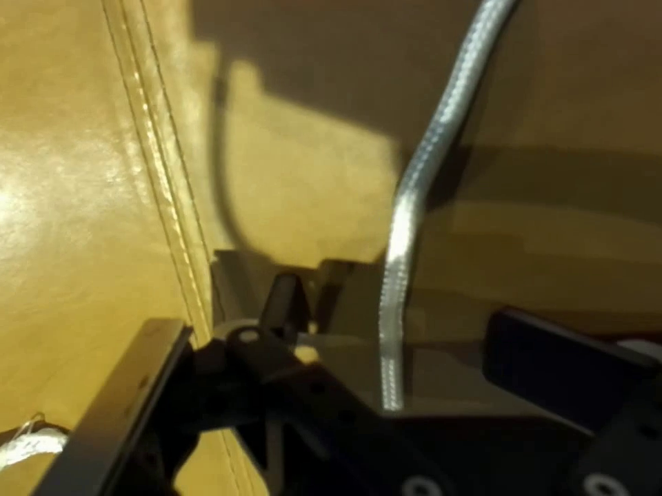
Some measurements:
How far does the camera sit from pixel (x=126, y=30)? 14.3cm
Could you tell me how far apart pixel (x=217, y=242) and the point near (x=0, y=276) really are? 8.2cm
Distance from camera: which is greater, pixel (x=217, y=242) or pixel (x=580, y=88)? Pixel (x=217, y=242)
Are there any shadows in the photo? Yes, dark shadows fall across the background surface.
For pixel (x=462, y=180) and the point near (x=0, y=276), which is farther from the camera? The point near (x=0, y=276)
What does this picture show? A silvery braided cord hangs near the black parts of a gripper, in front of a tan, leather-like surface with stitched seams.
